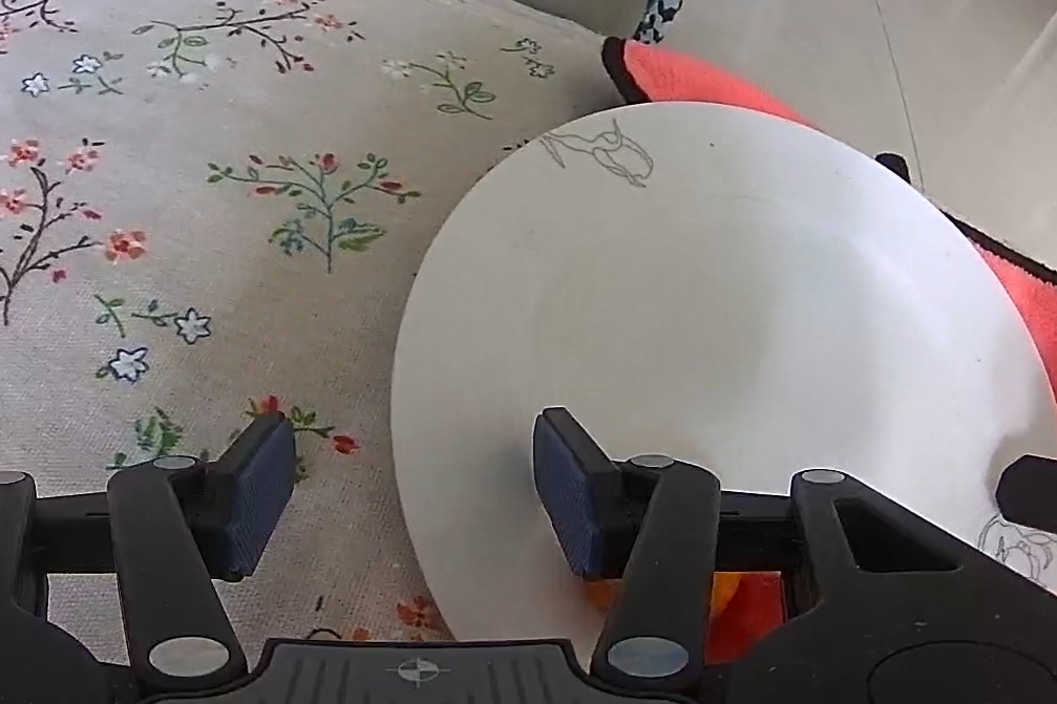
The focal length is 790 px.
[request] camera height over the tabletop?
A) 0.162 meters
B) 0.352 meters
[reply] A
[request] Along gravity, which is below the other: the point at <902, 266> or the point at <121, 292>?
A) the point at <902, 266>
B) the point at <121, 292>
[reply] B
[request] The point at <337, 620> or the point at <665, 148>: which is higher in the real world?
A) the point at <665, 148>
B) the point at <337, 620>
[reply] A
